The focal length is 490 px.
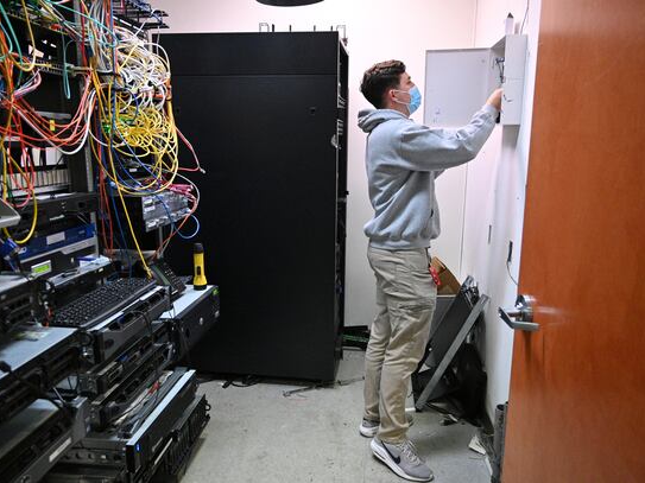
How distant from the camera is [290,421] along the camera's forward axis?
2385mm

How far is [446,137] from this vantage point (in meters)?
1.88

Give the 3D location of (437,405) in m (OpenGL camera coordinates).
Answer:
(0.59, -0.84, -2.50)

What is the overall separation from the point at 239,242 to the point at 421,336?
1117 mm

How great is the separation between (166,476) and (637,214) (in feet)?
5.85

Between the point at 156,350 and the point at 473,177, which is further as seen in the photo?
the point at 473,177

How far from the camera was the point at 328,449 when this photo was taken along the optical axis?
7.12 ft

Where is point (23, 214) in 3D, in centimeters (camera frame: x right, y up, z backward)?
(-78, 7, -129)

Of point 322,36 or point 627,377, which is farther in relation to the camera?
point 322,36

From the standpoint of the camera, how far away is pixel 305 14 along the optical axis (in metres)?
3.11

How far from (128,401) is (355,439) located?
1.06 metres

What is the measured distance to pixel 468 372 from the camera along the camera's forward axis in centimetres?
238

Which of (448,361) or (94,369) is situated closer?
(94,369)

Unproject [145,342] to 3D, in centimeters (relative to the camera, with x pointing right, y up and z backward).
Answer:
(-60, -35, -168)

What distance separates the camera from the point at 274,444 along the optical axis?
2.21m

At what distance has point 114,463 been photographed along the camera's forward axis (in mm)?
1570

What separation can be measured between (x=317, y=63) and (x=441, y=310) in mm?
1495

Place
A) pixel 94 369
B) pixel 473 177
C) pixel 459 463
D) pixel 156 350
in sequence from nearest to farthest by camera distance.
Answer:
pixel 94 369
pixel 156 350
pixel 459 463
pixel 473 177

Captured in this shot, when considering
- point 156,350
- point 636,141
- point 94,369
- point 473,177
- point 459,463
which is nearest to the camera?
point 636,141

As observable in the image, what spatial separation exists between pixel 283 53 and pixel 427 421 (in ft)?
6.39

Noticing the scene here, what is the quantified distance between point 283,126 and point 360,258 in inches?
46.6

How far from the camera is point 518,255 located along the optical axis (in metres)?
1.95

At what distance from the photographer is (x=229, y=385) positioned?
8.99ft
